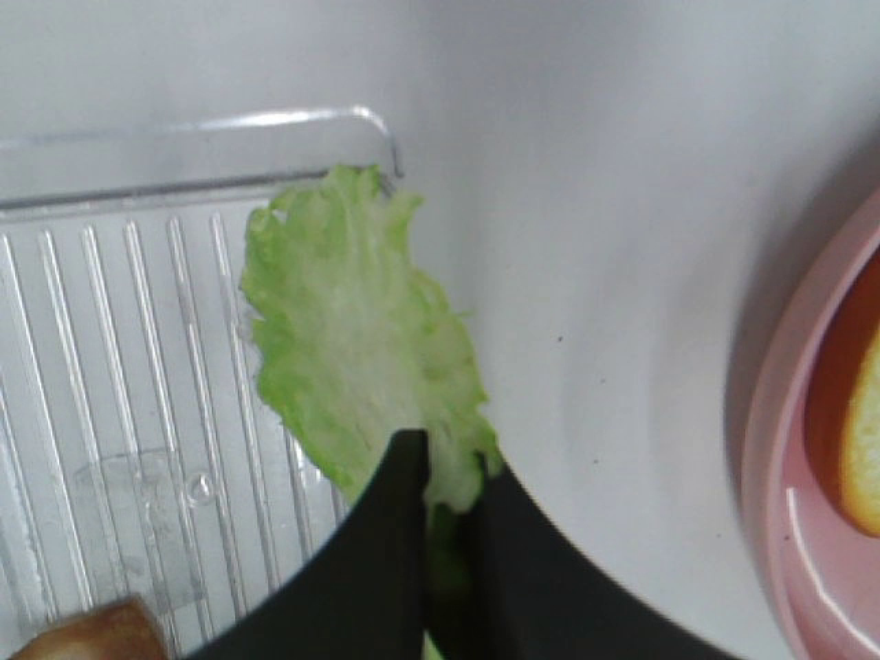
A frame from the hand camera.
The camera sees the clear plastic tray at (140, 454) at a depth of 194 mm.
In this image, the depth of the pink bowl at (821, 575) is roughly 207 mm.
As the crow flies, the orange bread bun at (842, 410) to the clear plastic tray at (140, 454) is 192 mm.
